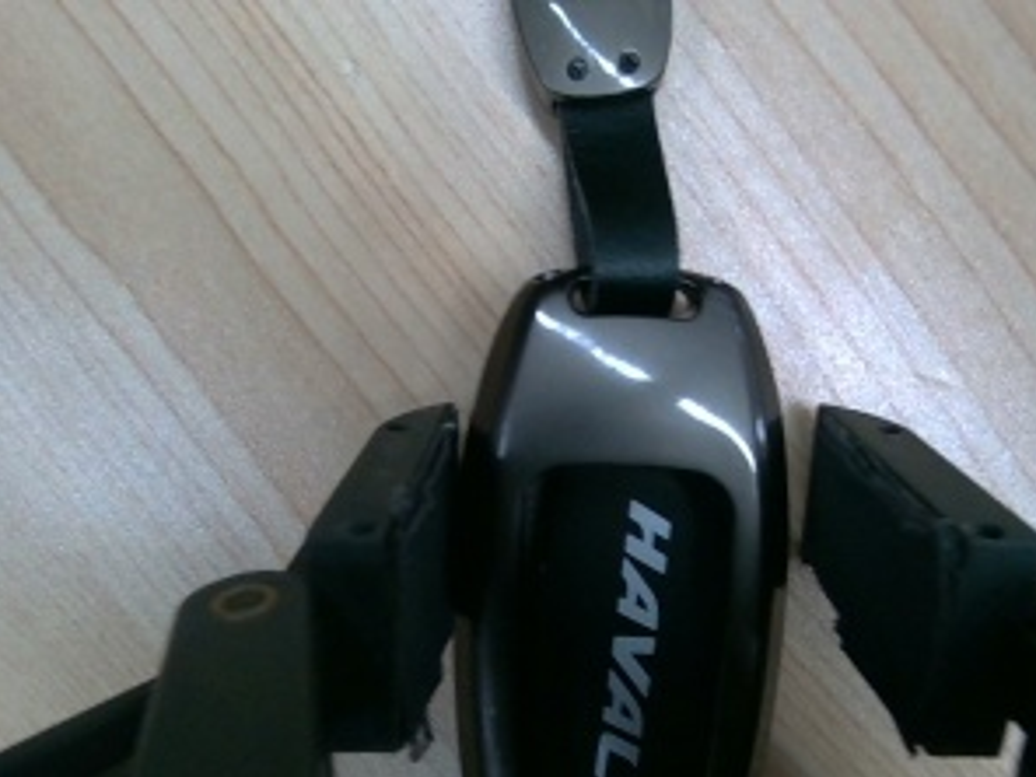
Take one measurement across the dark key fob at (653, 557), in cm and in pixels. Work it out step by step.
True size ≈ 3.4 cm
Edge pixels: (460, 553), (782, 560)
Size in the image = sqrt((782 - 460)^2 + (560 - 553)^2) = 322 px
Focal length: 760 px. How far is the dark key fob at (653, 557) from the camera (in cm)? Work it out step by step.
Distance = focal length * true size / size in the image = 760 * 3.4 / 322 = 8.0 cm
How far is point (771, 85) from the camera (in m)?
0.106
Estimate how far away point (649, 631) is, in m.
0.081
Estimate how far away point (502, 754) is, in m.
0.083
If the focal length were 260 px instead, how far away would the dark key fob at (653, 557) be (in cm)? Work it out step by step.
Distance = focal length * true size / size in the image = 260 * 3.4 / 322 = 2.7 cm
